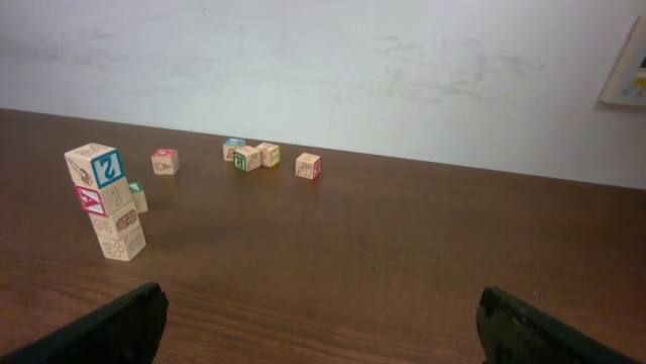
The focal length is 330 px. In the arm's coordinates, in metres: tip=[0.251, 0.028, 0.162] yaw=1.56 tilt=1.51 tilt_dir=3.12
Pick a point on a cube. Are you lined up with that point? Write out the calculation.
Cube: pixel (95, 165)
Spot straight below the gripper: below the picture
Error right in the picture: about -0.193 m
Error up in the picture: about 0.188 m
Picture right, in the arm's axes = (cos(yaw), sin(yaw)) = (cos(1.56), sin(1.56)) = (0.011, 1.000)
Picture up, in the arm's axes = (-sin(yaw), cos(yaw)) = (-1.000, 0.011)
Move = error right * picture right + error up * picture up = -0.193 * (0.011, 1.000) + 0.188 * (-1.000, 0.011) = (-0.190, -0.191) m
Goal = tip + move = (0.251, 0.028) + (-0.190, -0.191) = (0.061, -0.163) m
Length of the move = sqrt((-0.190)^2 + (-0.191)^2) = 0.269 m
Lined up (within 0.02 m)? 0.269 >= 0.02, so no
